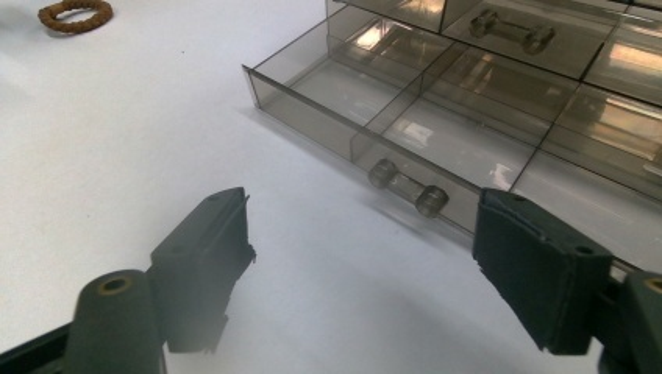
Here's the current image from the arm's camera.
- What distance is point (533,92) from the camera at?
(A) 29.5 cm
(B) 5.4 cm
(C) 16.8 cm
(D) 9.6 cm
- (C)
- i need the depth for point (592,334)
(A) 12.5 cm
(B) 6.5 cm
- (B)
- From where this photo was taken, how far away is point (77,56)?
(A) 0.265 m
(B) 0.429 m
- (A)
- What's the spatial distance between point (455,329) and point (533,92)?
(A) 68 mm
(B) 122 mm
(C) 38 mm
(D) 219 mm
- (B)
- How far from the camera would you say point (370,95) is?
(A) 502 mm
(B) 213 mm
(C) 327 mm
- (B)
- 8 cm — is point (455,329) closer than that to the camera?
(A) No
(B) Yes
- (A)
